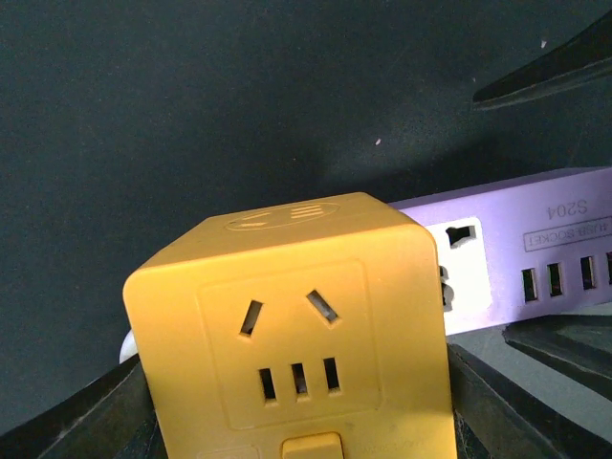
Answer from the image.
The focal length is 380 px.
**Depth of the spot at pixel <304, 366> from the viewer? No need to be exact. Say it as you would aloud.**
Seventy millimetres.

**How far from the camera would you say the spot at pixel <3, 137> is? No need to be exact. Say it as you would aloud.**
One hundred fifty-one millimetres.

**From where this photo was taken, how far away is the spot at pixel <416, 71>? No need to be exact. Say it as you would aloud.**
One hundred fifty-two millimetres.

